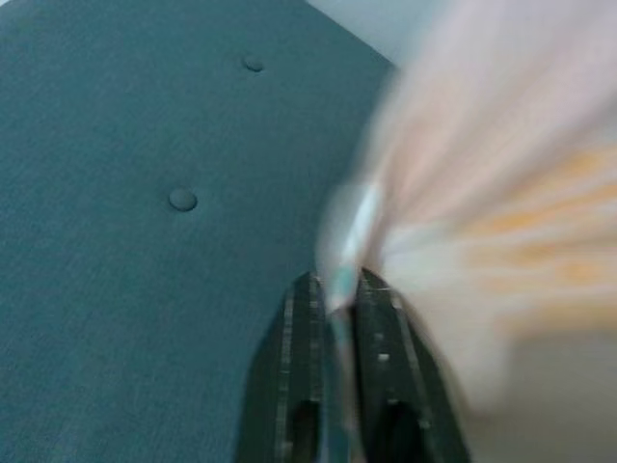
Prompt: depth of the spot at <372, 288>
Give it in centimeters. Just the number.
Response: 9.0

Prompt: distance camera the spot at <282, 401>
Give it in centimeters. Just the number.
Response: 6.5

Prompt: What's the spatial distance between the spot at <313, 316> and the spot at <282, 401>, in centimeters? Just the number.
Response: 2.1

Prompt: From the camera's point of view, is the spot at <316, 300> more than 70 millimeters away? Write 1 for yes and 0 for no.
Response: 1

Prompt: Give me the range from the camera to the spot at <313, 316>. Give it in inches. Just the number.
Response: 3.3

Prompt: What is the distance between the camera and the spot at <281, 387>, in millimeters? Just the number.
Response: 67

